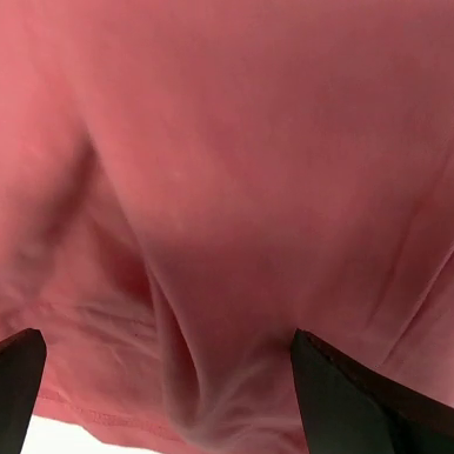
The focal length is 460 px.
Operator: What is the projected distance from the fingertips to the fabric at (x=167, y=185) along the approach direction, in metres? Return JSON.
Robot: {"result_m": 0.022}
